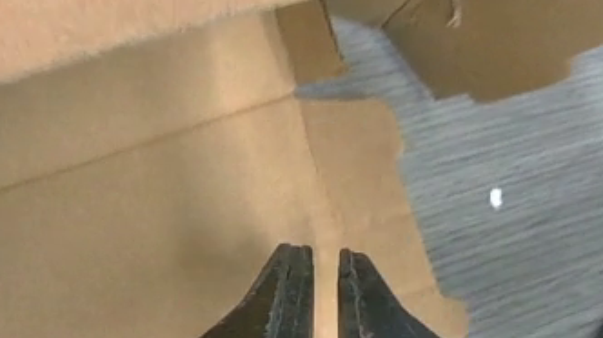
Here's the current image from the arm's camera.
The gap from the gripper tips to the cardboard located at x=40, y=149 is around 7.0 cm.
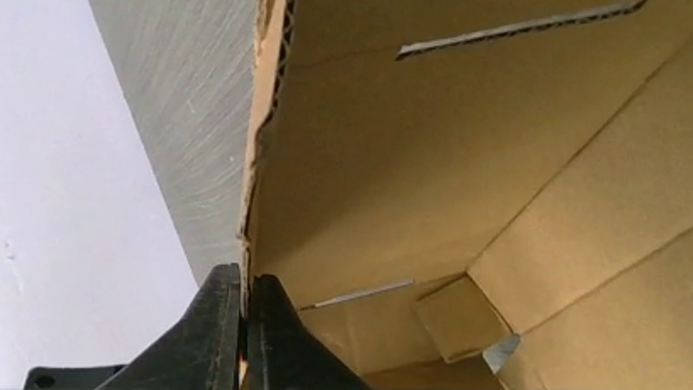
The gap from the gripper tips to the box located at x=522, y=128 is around 6.8 cm.
